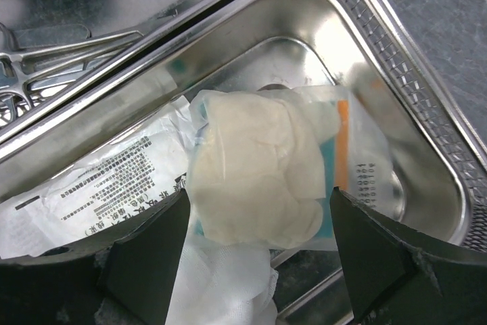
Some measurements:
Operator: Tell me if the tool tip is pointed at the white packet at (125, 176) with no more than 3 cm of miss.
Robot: no
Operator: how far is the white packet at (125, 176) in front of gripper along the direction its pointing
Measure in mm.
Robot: 17 mm
